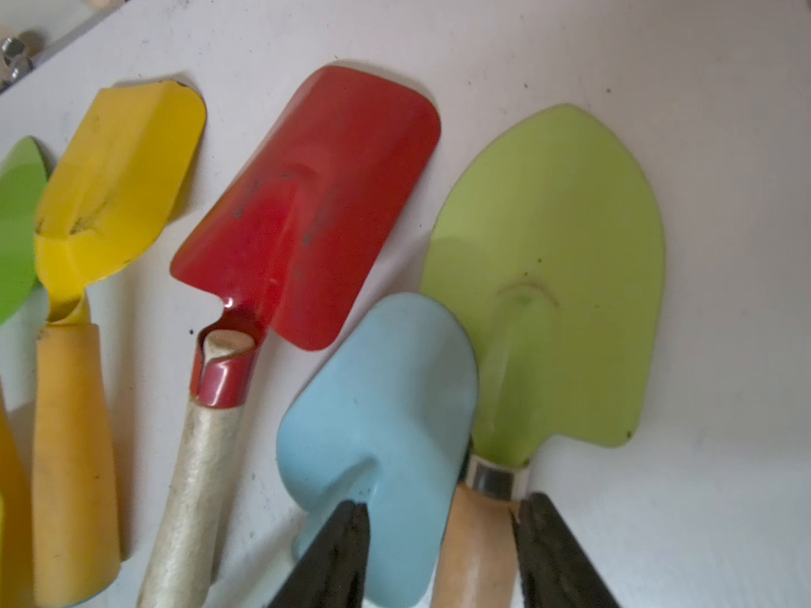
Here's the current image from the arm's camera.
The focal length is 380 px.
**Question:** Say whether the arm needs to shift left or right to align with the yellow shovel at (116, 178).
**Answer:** left

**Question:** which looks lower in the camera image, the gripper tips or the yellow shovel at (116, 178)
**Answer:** The gripper tips

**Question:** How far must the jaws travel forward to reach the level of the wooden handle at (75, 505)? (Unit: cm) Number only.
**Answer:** 3.3

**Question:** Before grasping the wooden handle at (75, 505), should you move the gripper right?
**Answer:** No

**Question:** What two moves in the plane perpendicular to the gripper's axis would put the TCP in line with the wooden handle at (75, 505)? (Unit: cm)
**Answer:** left by 13.7, down by 3.9

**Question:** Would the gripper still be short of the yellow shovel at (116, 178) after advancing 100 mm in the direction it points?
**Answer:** No

